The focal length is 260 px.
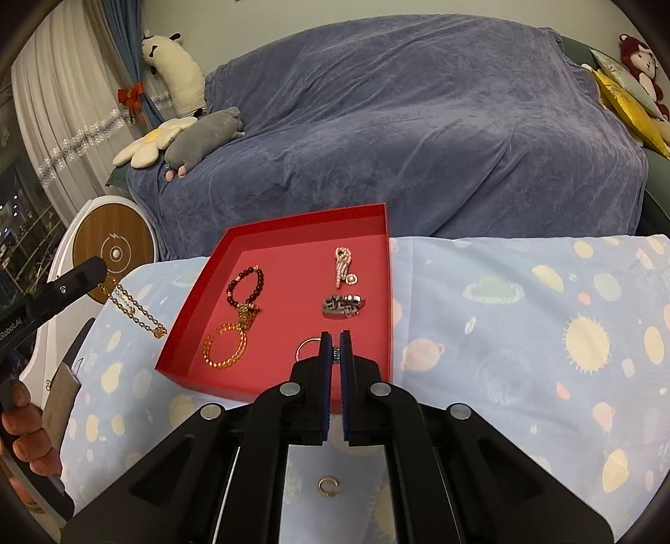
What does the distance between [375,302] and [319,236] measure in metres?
0.139

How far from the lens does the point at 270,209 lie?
2.791 feet

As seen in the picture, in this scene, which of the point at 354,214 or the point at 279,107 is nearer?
the point at 354,214

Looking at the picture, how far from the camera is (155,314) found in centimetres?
35.2

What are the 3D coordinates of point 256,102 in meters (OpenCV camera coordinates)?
(-0.414, -0.896, 1.103)

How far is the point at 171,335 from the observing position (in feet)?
0.803

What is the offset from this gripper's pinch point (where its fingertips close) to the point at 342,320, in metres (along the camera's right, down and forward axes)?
(0.006, 0.015, 0.138)

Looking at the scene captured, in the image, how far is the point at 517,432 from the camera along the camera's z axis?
0.452ft

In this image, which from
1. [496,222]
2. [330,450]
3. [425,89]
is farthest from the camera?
[425,89]

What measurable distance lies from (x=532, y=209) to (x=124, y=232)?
5.065 feet

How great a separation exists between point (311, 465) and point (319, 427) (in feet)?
0.505

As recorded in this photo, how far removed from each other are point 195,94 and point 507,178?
69.47 inches

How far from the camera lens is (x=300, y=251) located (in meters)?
0.363

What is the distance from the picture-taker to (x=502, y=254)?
0.262 metres

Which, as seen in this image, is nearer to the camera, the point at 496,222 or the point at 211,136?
the point at 496,222

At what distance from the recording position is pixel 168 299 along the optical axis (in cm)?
37.1

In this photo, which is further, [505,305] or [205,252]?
[205,252]

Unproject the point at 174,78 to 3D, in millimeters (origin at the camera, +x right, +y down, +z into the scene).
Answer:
(-1077, -1301, 1099)

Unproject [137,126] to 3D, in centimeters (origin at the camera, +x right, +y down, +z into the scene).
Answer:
(-126.2, -92.9, 107.4)

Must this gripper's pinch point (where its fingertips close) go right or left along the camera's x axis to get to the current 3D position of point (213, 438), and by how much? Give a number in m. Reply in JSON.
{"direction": "left", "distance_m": 0.034}

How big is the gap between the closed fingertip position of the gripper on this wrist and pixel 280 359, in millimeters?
145

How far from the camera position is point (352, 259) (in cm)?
32.7

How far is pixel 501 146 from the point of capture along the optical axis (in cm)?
55.0

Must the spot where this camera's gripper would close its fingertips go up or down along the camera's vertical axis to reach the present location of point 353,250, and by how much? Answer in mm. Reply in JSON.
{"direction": "up", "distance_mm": 64}

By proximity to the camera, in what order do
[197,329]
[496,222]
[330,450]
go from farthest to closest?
[496,222] > [197,329] > [330,450]

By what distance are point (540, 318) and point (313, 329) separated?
24.2 centimetres

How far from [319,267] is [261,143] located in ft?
2.496
